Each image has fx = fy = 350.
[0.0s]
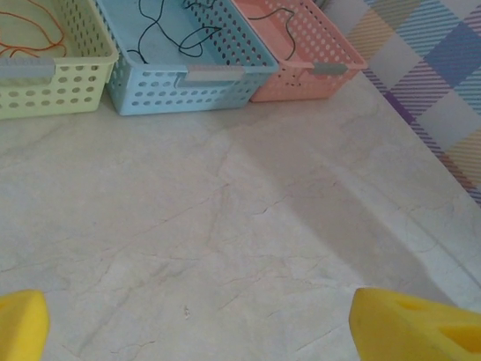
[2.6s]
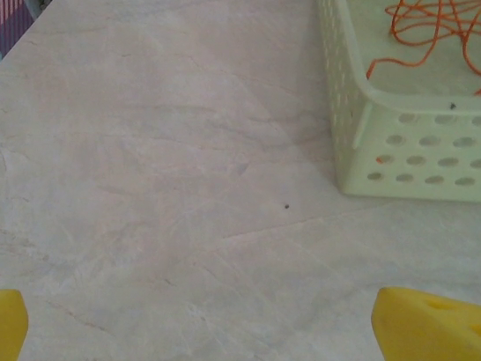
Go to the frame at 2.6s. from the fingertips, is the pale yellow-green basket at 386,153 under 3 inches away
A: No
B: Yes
A: No
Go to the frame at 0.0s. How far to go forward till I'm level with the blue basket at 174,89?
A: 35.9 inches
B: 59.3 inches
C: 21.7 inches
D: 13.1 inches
D: 13.1 inches
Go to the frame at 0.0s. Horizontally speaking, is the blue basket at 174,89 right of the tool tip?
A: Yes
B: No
B: No
